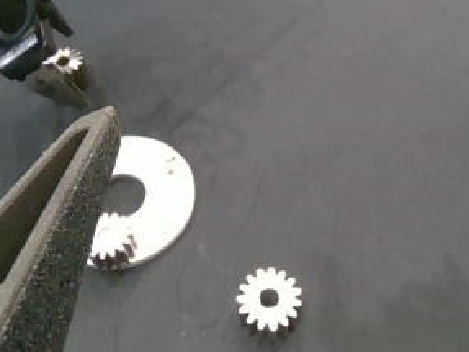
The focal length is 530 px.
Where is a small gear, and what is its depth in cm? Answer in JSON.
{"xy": [268, 300], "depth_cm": 43.0}
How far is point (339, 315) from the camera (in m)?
0.437
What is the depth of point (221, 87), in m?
0.582
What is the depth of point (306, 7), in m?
0.661
